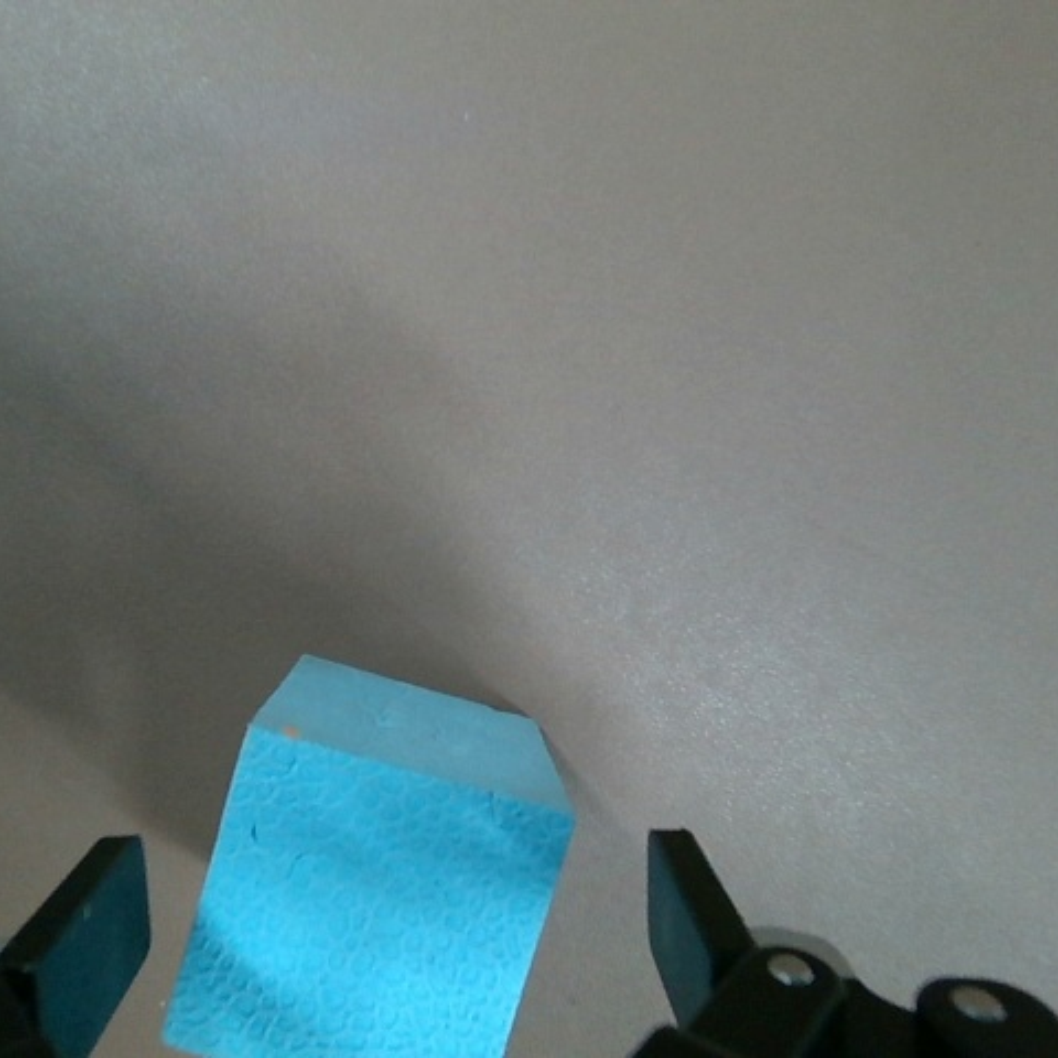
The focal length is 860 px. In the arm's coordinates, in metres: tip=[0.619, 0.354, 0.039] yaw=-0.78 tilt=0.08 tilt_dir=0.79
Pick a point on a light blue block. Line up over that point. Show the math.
Light blue block: at (397, 825)
Spot straight below the gripper: (398, 843)
Offset right in the image ≈ 0.001 m
Offset up in the image ≈ 0.009 m
Image right, in the arm's axes = (cos(yaw), sin(yaw)) = (cos(-0.78), sin(-0.78)) = (0.711, -0.703)
Image up, in the arm's axes = (-sin(yaw), cos(yaw)) = (0.703, 0.711)
Move = offset right * image right + offset up * image up = 0.001 * (0.711, -0.703) + 0.009 * (0.703, 0.711) = (0.007, 0.006) m
Target = tip + move = (0.619, 0.354) + (0.007, 0.006) = (0.626, 0.360) m
Length of the move = sqrt(0.007^2 + 0.006^2) = 0.009 m
Lined up to begin with (within 0.02 m)? 0.009 < 0.02, so yes
